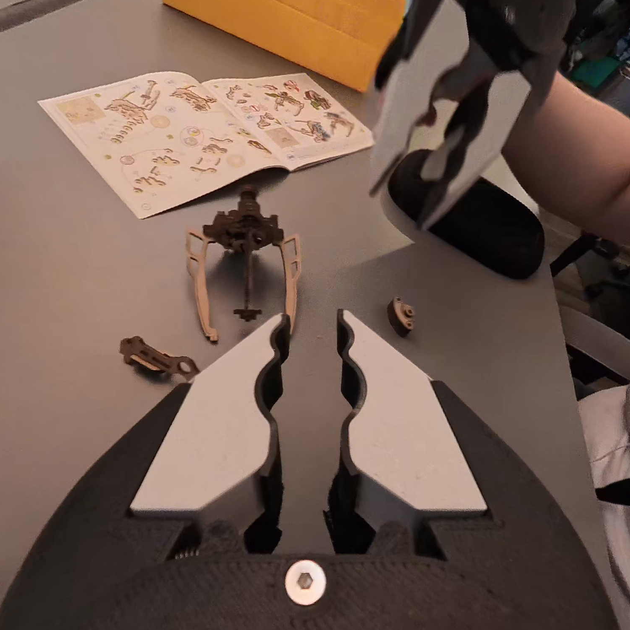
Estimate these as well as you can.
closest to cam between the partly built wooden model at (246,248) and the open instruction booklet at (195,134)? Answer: partly built wooden model
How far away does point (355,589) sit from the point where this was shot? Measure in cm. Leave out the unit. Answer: 4.5
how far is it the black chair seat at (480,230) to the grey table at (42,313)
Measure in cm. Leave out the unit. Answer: 36.6
